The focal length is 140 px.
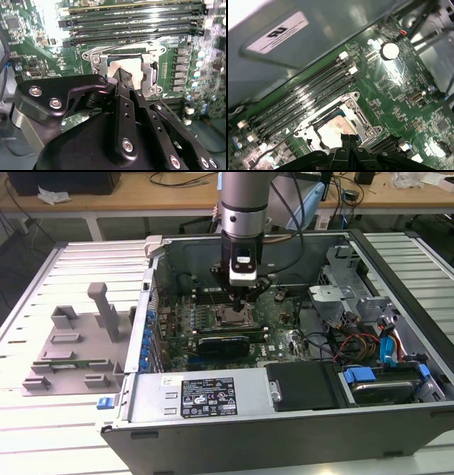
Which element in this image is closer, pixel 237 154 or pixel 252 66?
pixel 252 66

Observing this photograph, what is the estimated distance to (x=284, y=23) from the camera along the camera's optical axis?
0.208 ft

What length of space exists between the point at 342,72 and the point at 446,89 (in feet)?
0.50

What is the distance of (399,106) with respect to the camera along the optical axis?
0.613 feet

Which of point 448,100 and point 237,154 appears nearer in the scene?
point 448,100

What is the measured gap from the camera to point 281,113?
18.4 cm

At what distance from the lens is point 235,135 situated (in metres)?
0.19

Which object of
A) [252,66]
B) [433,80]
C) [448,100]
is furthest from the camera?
[433,80]

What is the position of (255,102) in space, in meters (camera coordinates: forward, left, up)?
(0.182, 0.111, -0.020)

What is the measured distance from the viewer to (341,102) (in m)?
0.18

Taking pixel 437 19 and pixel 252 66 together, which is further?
pixel 437 19

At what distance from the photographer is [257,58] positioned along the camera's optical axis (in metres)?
0.08

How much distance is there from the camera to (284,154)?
187 millimetres

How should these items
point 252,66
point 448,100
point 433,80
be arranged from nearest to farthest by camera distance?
point 252,66
point 448,100
point 433,80

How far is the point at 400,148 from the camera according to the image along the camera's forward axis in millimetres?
175

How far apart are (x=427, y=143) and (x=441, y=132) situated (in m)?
0.03

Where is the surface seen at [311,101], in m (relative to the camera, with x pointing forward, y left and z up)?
(0.183, 0.038, -0.018)

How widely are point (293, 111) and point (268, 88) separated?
0.141 feet

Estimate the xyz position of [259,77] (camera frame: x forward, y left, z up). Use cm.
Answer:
(11.0, 6.5, 0.8)

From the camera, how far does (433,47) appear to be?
0.644 ft

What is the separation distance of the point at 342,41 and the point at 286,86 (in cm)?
9.2

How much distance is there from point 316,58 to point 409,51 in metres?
0.12

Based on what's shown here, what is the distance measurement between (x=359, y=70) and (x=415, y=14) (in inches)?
4.49
